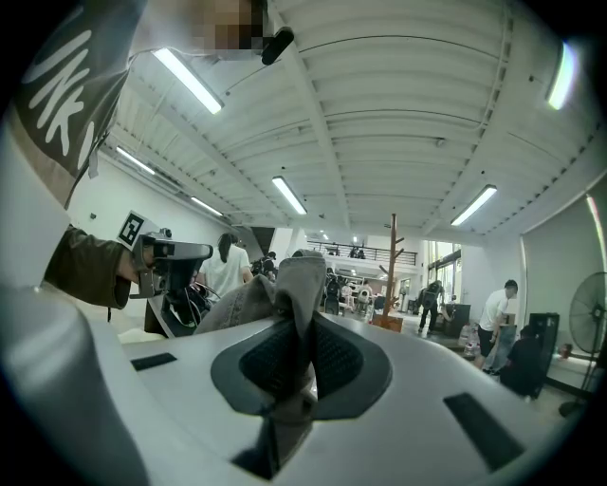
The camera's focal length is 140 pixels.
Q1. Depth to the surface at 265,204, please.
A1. About 356.5 cm

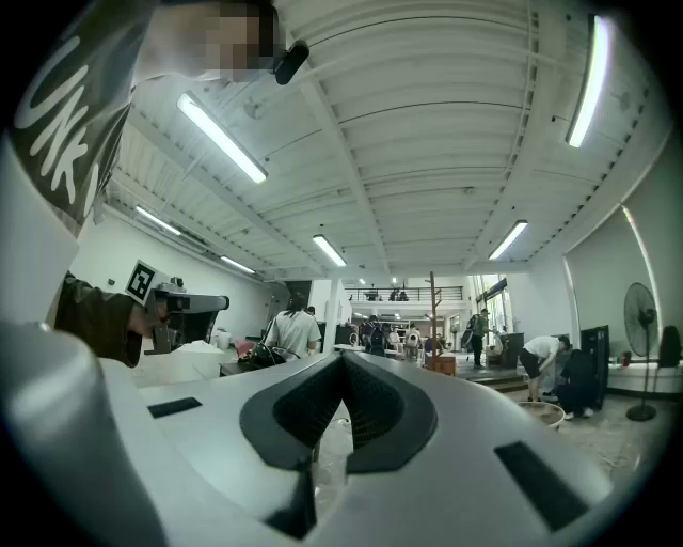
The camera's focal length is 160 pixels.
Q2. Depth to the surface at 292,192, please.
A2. About 209.3 cm

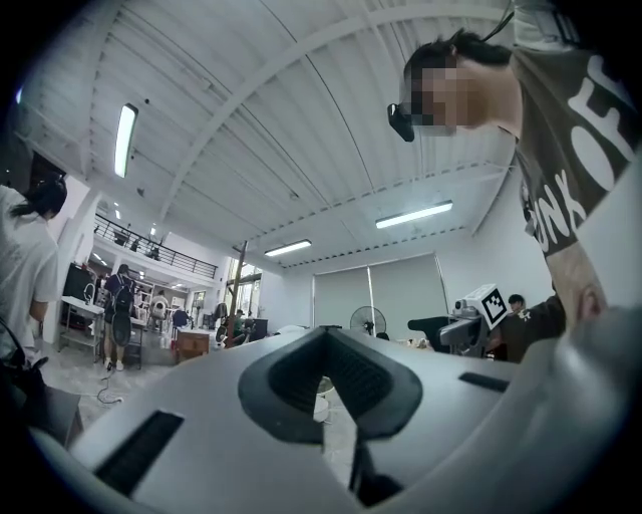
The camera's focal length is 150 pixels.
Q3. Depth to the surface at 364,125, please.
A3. About 123.4 cm

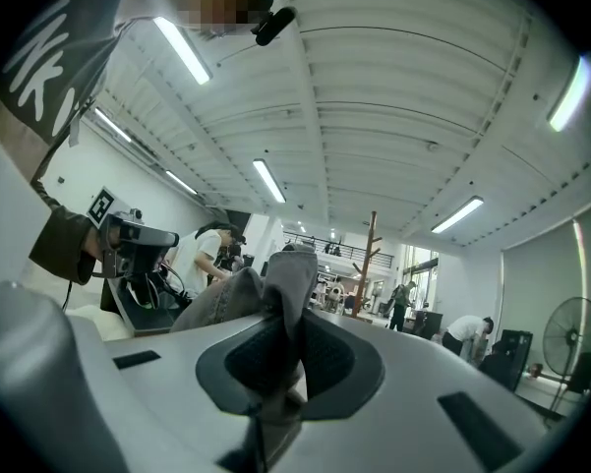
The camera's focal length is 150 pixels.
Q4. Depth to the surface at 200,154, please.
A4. About 267.7 cm

